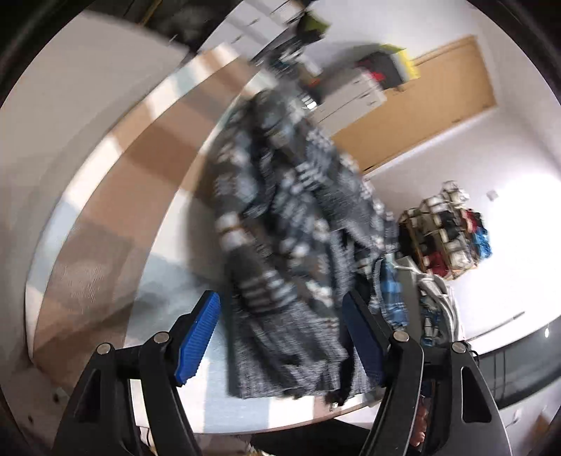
Question: How far from the camera would you say the shoe rack located at (445, 239) is in cm? Digits only.
Answer: 119

Question: How far from the camera would you say the pale suitcase located at (354, 102) is in cm? Digits only.
Answer: 113

Question: How far from the camera would you say the wooden door located at (431, 105) is in cm? Digits only.
Answer: 139

Question: How far from the camera would you say the spot at (379, 127) is in cm? Digits only.
Answer: 173

Question: How far from the camera would you say the spot at (371, 146) is in cm? Digits only.
Answer: 194

Question: How far from the camera would you say the spot at (359, 115) is in cm? Digits only.
Answer: 121

Question: Estimate, in the real 3D scene, the distance from the spot at (444, 295) to the pale suitcase located at (354, 102). Give it in cm. Digits only.
Answer: 123

Question: Which is closer: the spot at (287, 60), the spot at (383, 119)?
Answer: spot at (287, 60)

